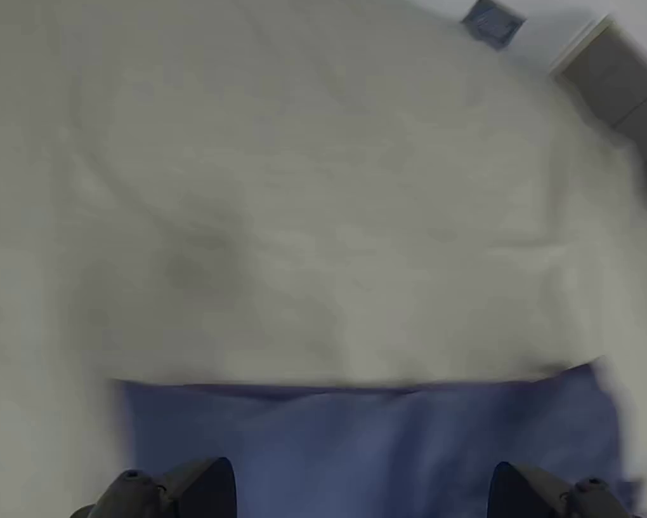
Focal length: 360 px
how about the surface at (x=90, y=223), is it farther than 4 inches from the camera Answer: yes
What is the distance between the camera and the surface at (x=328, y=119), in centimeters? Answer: 36.6 centimeters
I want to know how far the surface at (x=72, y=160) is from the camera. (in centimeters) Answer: 25.0 centimeters
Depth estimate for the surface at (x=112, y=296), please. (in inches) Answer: 8.3 inches
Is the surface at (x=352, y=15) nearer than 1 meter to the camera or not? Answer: yes
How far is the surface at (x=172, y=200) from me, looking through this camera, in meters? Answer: 0.259 meters
